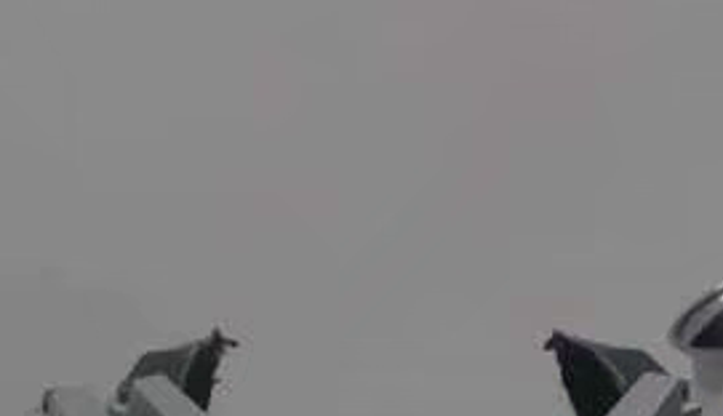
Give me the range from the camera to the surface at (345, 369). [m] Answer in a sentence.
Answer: The surface at (345, 369) appears at a camera distance of 0.627 m.
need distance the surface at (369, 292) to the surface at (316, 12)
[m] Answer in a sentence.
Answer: A straight line from the surface at (369, 292) to the surface at (316, 12) would be 0.200 m long.
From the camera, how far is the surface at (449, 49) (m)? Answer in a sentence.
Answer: Measured from the camera, the surface at (449, 49) is 0.613 m away.
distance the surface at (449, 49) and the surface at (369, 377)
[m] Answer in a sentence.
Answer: A string stretched from the surface at (449, 49) to the surface at (369, 377) would measure 0.237 m.
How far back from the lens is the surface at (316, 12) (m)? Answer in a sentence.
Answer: In camera coordinates, the surface at (316, 12) has a depth of 0.615 m.
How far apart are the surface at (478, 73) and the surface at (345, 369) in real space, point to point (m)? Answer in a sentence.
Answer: Going straight from the surface at (478, 73) to the surface at (345, 369) covers 0.227 m.
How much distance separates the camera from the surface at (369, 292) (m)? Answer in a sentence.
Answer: In camera coordinates, the surface at (369, 292) has a depth of 0.624 m.
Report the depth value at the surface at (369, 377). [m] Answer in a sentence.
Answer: The image puts the surface at (369, 377) at a depth of 0.627 m.
